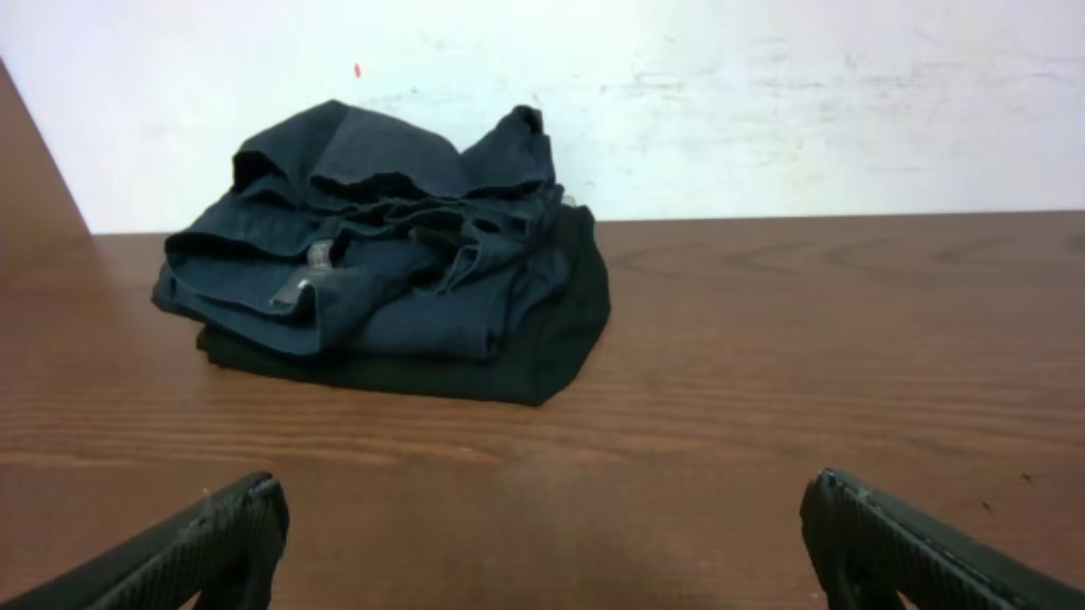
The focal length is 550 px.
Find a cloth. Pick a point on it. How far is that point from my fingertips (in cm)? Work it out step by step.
Where the fingertips would meet: pixel (541, 500), depth ≈ 9.5 cm
Cloth: pixel (428, 214), depth ≈ 37.8 cm
Ahead = object depth - fingertip depth = 37.8 - 9.5 = 28.3 cm
Right of the fingertips ≈ -8.1 cm
Down from the fingertips ≈ -9.6 cm
Straight-line distance = √(ahead² + right² + down²) = √(28.3² + (-8.1)² + (-9.6)²) = 31.0 cm
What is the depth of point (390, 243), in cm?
37.6
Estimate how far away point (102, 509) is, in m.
0.303
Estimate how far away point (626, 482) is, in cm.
30.8
